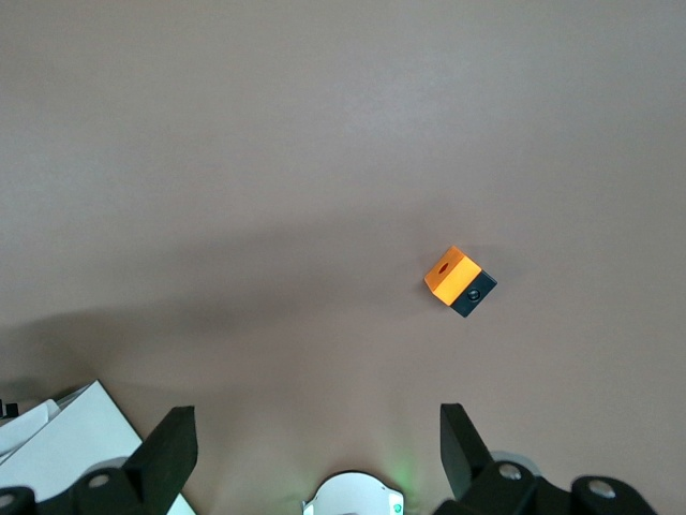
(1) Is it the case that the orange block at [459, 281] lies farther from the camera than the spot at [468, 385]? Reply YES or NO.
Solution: NO.
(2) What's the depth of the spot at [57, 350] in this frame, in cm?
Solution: Around 70.3 cm.
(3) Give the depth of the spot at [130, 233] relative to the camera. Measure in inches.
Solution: Around 25.7 in.
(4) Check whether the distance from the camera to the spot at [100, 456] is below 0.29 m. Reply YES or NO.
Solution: NO.
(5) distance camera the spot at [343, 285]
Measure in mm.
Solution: Around 673 mm.
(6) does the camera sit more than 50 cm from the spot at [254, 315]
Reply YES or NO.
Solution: YES.
